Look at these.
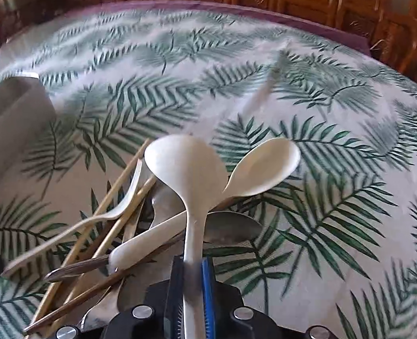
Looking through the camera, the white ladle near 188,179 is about 13 cm away.
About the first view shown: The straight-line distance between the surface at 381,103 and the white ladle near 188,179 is 32 cm.
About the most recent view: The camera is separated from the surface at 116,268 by 13 cm.
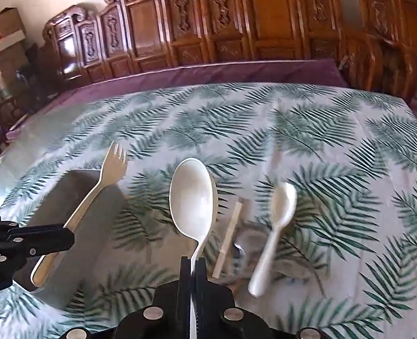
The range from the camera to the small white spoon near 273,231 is 27 cm.
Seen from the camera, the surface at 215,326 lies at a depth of 7 cm.
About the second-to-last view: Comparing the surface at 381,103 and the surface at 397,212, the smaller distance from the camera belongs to the surface at 397,212.
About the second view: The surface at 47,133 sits 71 cm from the camera.
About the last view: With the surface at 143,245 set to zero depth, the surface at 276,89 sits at 28 cm.
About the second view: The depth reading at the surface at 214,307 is 8 cm.
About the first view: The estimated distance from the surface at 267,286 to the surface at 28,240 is 19 cm.
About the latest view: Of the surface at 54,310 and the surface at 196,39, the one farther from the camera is the surface at 196,39.
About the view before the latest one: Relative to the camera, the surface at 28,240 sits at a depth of 15 cm.
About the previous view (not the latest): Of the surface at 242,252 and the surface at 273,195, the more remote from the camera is the surface at 273,195.
